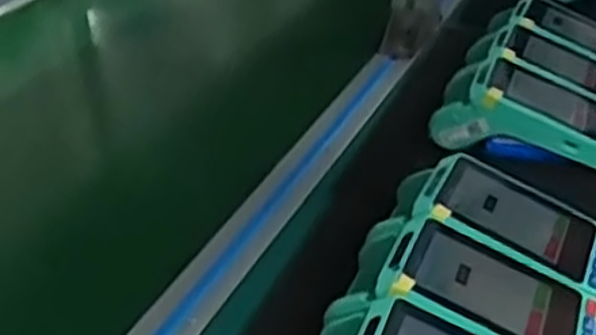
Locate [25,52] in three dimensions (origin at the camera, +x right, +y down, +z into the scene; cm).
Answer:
(-32.0, -13.5, 106.0)

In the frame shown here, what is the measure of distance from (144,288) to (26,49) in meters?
0.369

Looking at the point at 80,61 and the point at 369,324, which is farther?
the point at 80,61

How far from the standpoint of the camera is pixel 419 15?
0.904m

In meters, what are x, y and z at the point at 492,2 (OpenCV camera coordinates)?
(0.231, -0.196, 1.038)

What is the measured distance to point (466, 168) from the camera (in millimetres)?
567

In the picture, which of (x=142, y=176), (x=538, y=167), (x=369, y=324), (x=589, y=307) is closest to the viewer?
(x=369, y=324)

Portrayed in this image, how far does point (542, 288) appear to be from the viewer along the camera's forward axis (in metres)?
0.498

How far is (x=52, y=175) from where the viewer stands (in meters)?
1.170

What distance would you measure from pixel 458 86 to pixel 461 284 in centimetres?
25.7

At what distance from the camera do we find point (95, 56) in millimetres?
1115

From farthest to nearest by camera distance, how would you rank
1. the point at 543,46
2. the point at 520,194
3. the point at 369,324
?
1. the point at 543,46
2. the point at 520,194
3. the point at 369,324

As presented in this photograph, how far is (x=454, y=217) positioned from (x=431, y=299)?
0.252 feet

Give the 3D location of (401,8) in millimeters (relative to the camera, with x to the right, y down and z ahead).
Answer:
(107, -164, 910)

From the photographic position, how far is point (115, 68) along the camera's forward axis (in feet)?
3.833

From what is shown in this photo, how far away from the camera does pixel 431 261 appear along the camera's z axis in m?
0.485

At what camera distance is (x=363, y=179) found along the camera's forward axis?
2.316ft

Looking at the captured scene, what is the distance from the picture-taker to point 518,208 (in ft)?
1.801

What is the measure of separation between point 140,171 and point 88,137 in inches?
3.35

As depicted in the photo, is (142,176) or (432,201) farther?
(142,176)

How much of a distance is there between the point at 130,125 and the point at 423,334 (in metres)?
0.813

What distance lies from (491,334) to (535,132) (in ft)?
0.802

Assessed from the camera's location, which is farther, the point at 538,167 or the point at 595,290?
the point at 538,167
